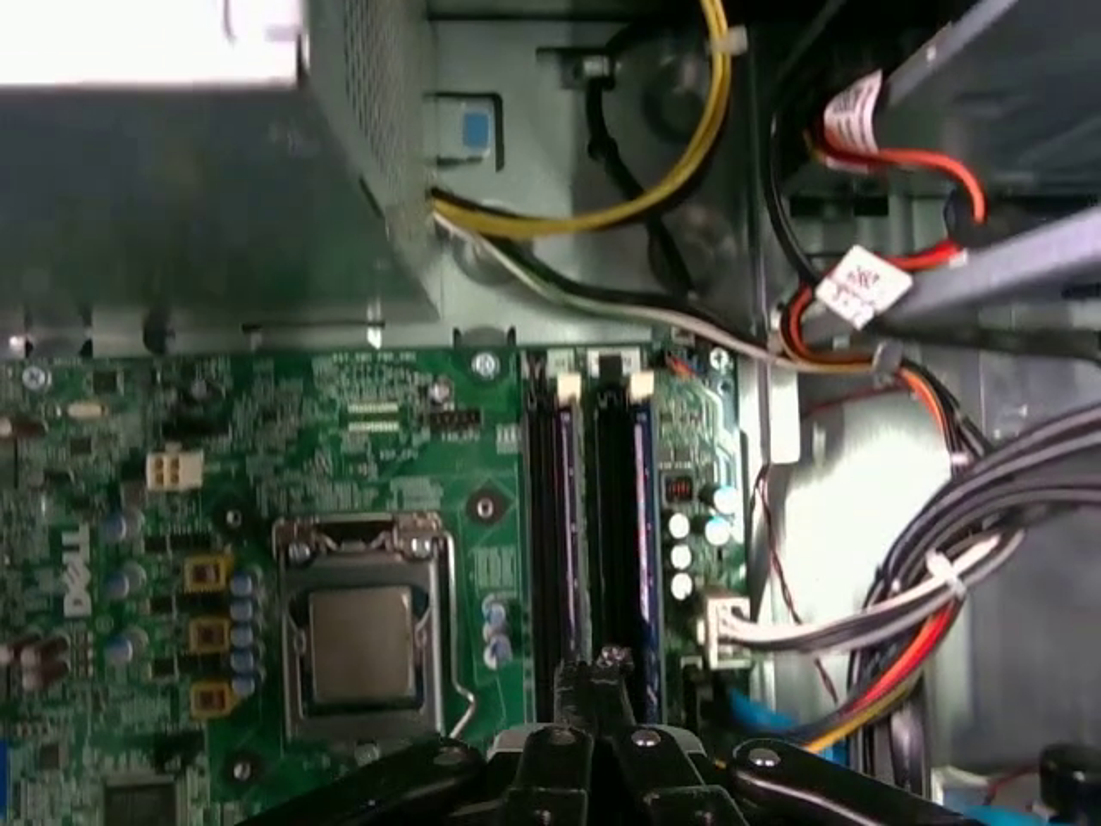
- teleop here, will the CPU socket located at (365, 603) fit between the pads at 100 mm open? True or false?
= True.
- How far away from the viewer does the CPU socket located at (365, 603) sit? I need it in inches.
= 7.8
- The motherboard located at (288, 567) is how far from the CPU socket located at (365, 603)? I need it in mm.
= 26
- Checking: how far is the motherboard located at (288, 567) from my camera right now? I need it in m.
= 0.202
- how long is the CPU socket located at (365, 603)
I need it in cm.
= 6.6
